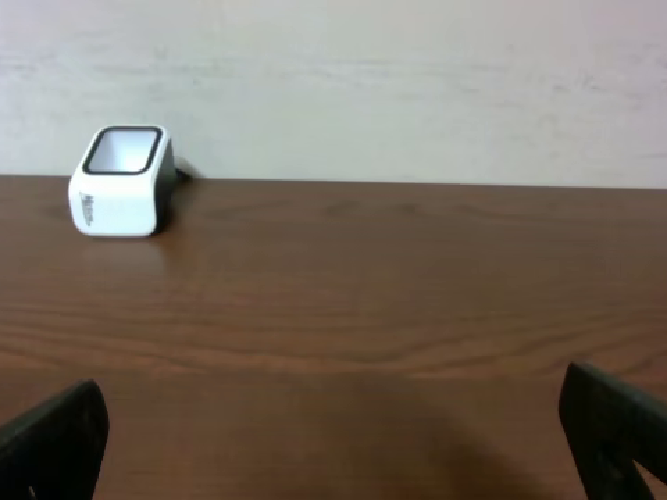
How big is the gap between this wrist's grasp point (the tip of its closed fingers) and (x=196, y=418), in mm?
221

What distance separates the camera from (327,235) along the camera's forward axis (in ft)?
1.61

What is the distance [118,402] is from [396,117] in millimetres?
446

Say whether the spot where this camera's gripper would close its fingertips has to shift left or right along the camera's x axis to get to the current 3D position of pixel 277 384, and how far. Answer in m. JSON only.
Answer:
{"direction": "left", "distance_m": 0.037}

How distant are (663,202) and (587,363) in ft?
1.23

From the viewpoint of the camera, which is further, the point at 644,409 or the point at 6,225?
the point at 6,225

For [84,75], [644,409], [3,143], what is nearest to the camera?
[644,409]

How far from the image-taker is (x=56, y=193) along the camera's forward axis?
1.837 feet

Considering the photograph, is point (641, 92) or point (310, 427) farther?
point (641, 92)

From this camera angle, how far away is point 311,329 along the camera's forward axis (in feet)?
1.19

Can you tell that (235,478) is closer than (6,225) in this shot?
Yes

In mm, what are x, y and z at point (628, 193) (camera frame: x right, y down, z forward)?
(399, -76, 614)

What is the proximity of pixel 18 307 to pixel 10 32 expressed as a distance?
1.174 ft

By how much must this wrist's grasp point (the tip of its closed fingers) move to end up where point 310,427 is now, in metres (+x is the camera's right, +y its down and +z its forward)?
(-0.012, 0.077, 0.189)

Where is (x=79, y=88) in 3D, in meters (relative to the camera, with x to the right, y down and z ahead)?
(-0.317, -0.202, 0.551)

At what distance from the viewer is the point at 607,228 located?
527 mm

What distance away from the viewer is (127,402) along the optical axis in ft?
0.97

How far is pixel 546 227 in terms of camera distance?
1.724ft

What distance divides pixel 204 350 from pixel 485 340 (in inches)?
8.57

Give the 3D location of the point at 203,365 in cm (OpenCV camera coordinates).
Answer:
(-9.4, 8.4, 32.4)

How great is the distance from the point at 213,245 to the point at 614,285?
1.292 ft

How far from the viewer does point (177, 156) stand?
0.60 metres

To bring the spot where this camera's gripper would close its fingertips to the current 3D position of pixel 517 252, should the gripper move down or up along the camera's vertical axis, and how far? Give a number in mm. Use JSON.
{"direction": "up", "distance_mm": 32}

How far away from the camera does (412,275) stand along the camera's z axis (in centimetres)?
43.1

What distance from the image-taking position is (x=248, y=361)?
330 mm

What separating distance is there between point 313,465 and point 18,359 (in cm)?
23.2

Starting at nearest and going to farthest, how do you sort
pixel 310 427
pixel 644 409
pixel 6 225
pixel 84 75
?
1. pixel 644 409
2. pixel 310 427
3. pixel 6 225
4. pixel 84 75
